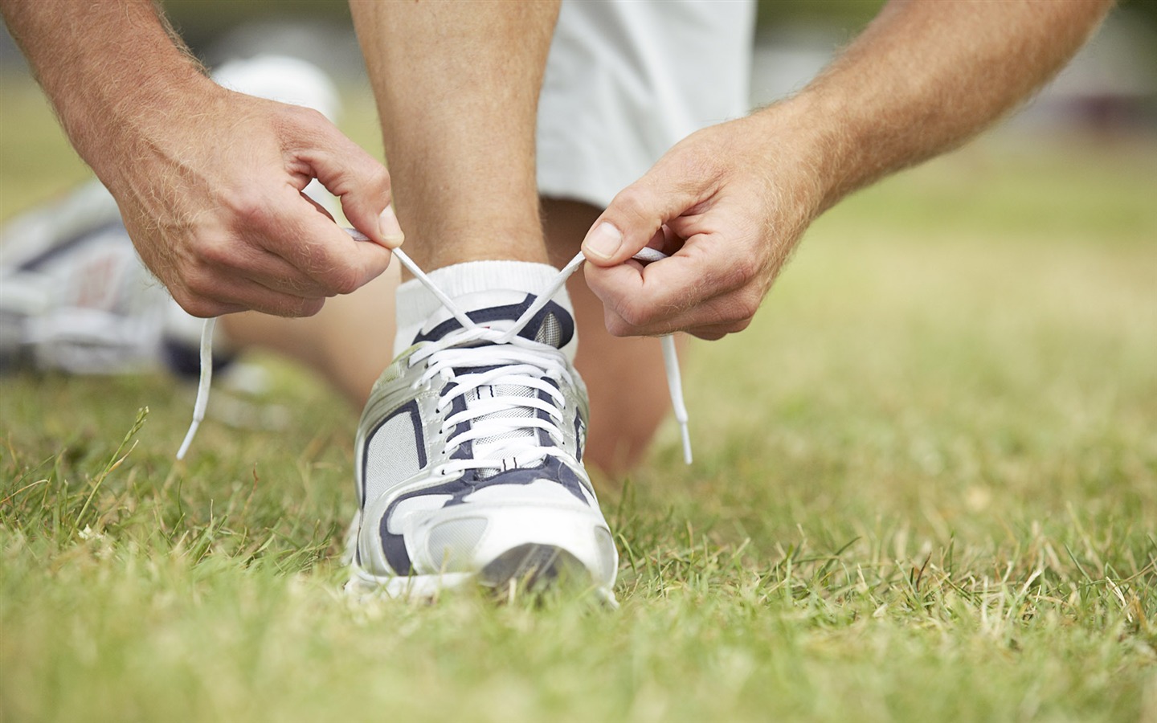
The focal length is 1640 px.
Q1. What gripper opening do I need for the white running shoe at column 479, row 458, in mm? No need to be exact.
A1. 101 millimetres

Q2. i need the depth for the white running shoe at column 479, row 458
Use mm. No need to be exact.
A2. 706 millimetres

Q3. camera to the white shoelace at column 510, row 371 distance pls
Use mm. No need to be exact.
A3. 731 millimetres

